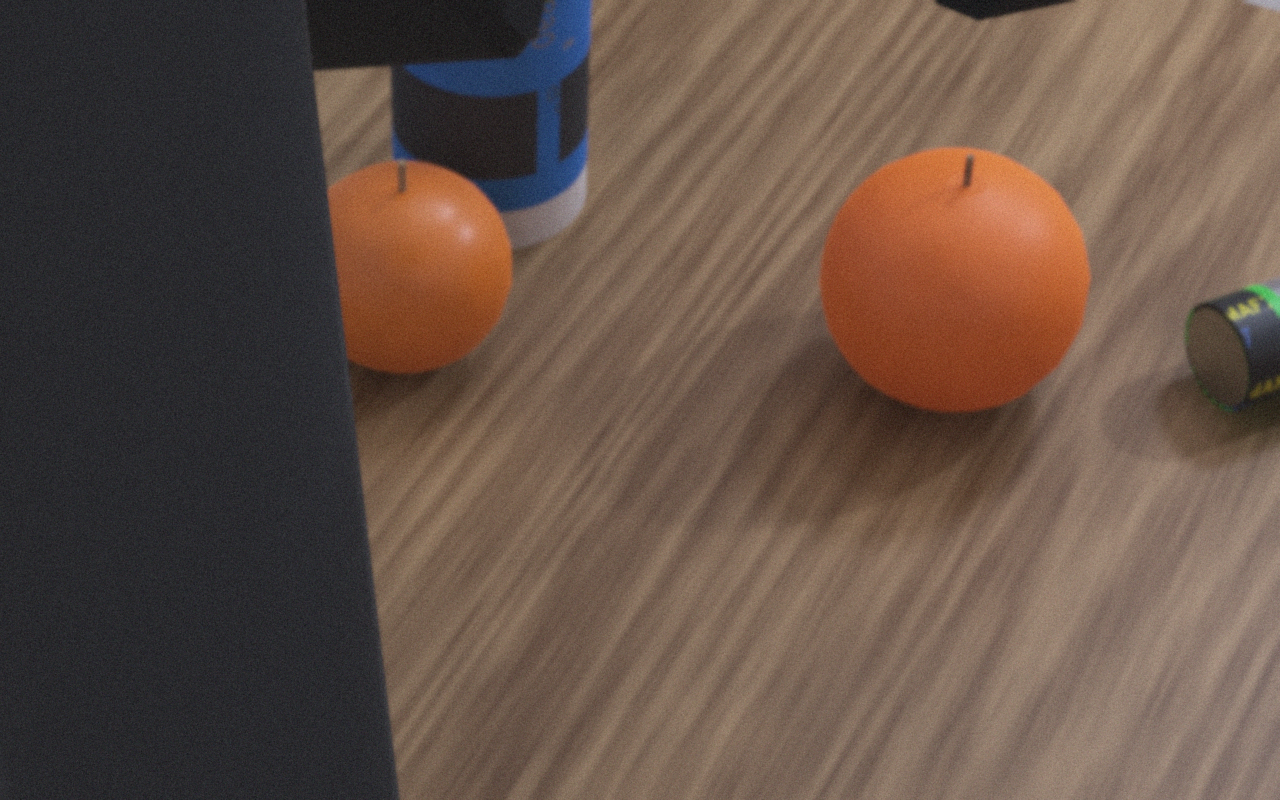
Query: Answer this for the image: point (x=375, y=60) closer to the camera than point (x=702, y=791)? Return a boolean.
Result: True
Query: Estimate the camera's range to point (x=719, y=613).
Result: 863 millimetres
Query: how about point (x=33, y=492), is it farther than 200 millimetres from the camera
Return a boolean.
Result: True
Query: how far away is point (x=675, y=416) from the camera in this shot
Result: 919 millimetres
Query: What is the Euclidean distance between point (x=719, y=613) and point (x=33, y=492)?
Result: 419 millimetres
